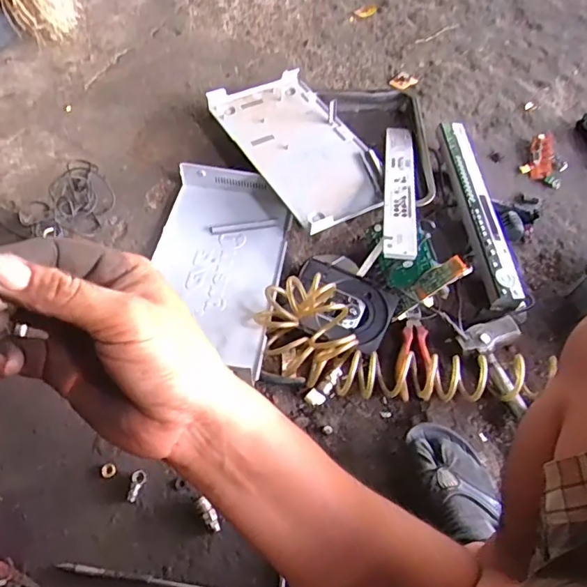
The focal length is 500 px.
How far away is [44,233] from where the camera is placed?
0.934m

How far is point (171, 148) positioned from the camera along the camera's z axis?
3.580 feet

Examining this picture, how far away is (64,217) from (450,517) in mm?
828

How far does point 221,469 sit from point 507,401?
0.632 meters

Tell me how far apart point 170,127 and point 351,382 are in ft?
2.350

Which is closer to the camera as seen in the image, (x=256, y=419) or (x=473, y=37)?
(x=256, y=419)

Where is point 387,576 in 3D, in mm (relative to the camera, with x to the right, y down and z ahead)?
(58, 176, 314)

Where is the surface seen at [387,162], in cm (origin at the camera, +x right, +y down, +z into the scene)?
(19.1, -26.5, 101.6)

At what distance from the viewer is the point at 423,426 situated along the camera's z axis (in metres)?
0.761

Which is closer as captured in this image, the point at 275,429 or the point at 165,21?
the point at 275,429

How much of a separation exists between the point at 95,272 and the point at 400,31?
1.276 meters

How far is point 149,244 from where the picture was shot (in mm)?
947

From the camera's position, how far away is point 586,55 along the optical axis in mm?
1230

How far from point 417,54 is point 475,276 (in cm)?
65.0

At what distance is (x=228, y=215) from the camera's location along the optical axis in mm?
988

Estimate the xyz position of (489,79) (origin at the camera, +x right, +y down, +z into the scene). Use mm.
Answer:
(465, -507, 1192)

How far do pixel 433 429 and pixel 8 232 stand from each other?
2.724 feet

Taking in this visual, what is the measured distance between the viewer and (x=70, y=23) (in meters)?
1.293

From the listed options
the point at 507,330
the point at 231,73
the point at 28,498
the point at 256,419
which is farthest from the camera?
the point at 231,73

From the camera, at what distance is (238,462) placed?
0.936ft

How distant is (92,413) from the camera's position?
0.278 metres

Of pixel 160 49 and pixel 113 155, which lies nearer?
pixel 113 155

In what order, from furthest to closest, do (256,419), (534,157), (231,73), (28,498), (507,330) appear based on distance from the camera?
1. (231,73)
2. (534,157)
3. (507,330)
4. (28,498)
5. (256,419)
